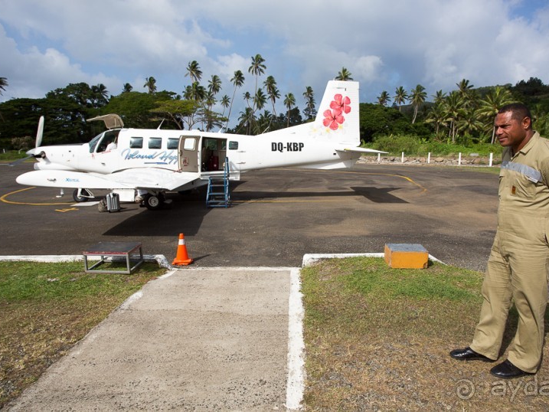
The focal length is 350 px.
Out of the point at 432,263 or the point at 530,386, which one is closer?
the point at 530,386

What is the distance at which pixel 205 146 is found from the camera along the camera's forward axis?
14558mm

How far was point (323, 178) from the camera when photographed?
21.9m

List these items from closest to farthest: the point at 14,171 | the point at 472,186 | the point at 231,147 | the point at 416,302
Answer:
the point at 416,302 → the point at 231,147 → the point at 472,186 → the point at 14,171

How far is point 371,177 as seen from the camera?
881 inches

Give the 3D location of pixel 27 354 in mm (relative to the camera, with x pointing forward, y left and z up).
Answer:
(3855, 2665, -1612)

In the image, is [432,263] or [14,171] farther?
[14,171]

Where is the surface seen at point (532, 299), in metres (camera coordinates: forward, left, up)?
(3.08, -2.34, -0.85)

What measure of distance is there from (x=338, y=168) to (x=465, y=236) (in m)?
6.59

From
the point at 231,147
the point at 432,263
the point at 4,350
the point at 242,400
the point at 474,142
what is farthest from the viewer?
the point at 474,142

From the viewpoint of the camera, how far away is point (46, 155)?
47.6 ft

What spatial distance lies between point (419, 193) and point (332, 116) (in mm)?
5573

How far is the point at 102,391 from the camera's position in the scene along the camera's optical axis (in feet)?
10.7

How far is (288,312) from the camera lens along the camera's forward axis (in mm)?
4715

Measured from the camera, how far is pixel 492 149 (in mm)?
38373

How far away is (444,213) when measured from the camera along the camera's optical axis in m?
11.8

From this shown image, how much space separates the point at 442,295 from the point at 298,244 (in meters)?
3.94

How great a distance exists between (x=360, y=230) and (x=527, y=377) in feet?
21.2

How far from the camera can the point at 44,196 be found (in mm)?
16259

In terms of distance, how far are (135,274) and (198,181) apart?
807cm

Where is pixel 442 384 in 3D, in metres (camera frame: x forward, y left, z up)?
(3.16, -1.54, -1.64)

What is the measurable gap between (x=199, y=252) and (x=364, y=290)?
13.5ft

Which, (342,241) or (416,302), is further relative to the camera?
(342,241)
